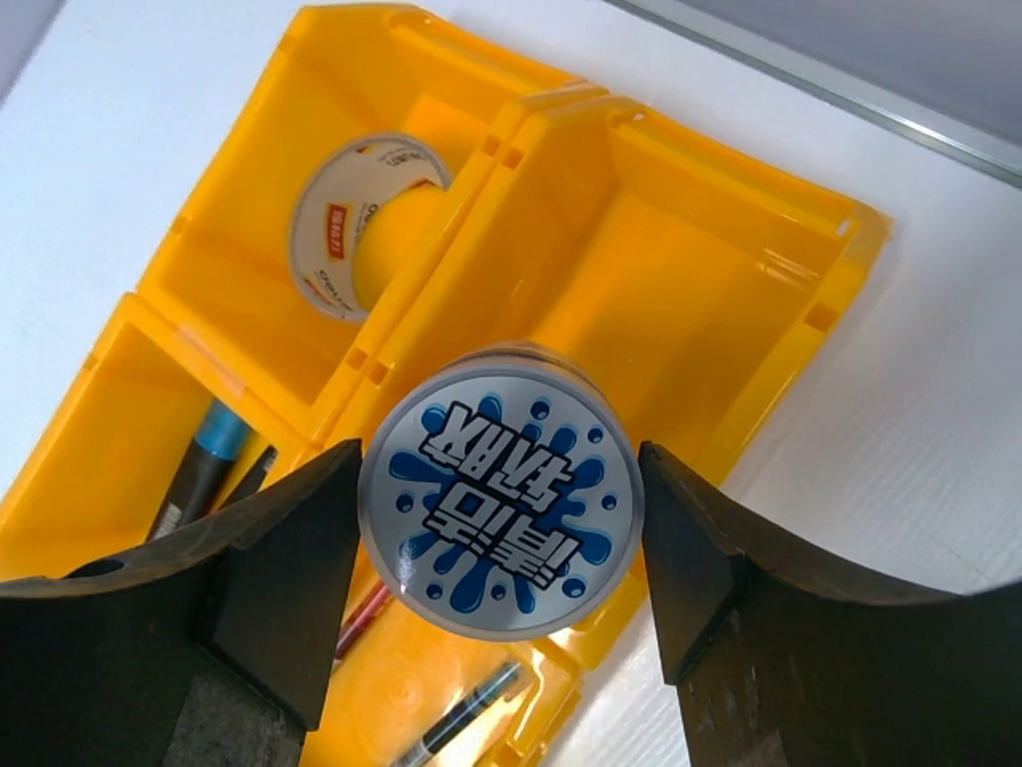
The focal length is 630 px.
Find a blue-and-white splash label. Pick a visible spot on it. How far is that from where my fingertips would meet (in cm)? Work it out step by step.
Where the fingertips would meet: pixel (500, 459), depth ≈ 14.9 cm
Blue-and-white splash label: pixel (500, 528), depth ≈ 13.4 cm
Ahead = object depth - fingertip depth = 13.4 - 14.9 = -1.5 cm
Right of the fingertips ≈ 0.1 cm
Down from the fingertips ≈ 1.3 cm
Straight-line distance = √(ahead² + right² + down²) = √((-1.5)² + 0.1² + 1.3²) = 2.0 cm
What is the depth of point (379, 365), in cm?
21.7
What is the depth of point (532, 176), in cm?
21.5
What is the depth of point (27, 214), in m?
0.410
